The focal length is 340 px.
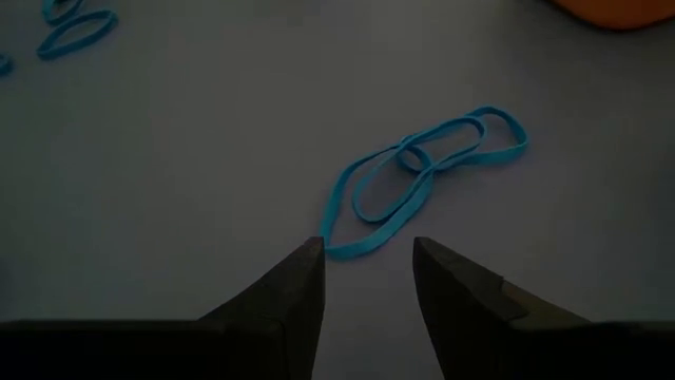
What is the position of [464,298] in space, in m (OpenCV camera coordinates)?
(0.026, 0.022, 0.071)

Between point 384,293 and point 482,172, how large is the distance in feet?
0.270

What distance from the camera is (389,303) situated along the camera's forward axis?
0.467 feet

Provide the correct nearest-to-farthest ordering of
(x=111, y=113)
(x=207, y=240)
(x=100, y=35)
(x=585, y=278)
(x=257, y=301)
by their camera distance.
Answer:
(x=257, y=301) → (x=585, y=278) → (x=207, y=240) → (x=111, y=113) → (x=100, y=35)

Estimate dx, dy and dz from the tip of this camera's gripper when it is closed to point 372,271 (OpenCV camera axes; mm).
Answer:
(4, 17, 42)

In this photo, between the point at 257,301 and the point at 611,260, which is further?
the point at 611,260

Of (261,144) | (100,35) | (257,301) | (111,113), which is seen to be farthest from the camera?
(100,35)

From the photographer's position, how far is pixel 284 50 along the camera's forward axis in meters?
0.259

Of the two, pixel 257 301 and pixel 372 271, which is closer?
pixel 257 301

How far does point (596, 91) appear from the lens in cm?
20.1

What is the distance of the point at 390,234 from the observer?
15.8 centimetres

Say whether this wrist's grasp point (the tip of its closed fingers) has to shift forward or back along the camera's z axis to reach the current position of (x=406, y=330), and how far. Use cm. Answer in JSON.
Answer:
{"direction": "forward", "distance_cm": 2.7}

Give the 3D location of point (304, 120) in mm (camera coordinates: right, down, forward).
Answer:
(-22, -44, 212)

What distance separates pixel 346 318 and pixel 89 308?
118mm

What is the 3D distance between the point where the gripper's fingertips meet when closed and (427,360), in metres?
0.055

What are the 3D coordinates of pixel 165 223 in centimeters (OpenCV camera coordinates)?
(-9.1, 1.7, 17.8)

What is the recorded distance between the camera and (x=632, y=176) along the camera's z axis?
0.543 feet

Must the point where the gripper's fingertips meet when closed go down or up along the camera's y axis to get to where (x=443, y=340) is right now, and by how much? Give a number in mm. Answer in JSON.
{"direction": "down", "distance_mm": 18}

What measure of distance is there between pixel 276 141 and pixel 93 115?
0.463ft

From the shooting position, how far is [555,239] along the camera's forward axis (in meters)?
0.151

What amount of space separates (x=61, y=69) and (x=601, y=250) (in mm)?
386

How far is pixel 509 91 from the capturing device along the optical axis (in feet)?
0.684

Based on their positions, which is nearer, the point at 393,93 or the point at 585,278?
the point at 585,278

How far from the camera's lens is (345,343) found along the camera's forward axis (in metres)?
0.135

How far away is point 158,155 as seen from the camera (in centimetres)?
20.8

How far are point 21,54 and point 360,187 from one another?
13.25 inches
